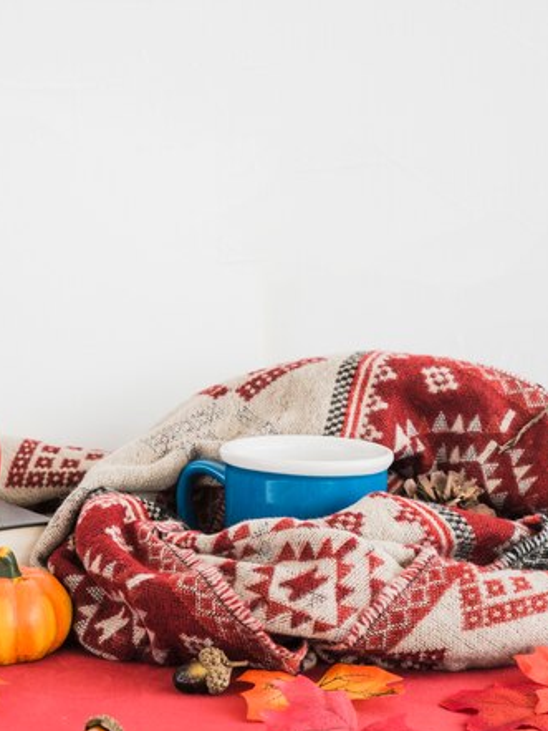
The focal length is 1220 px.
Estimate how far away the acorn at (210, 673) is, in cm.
75.9
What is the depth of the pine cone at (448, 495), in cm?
98.7
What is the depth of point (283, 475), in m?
0.871
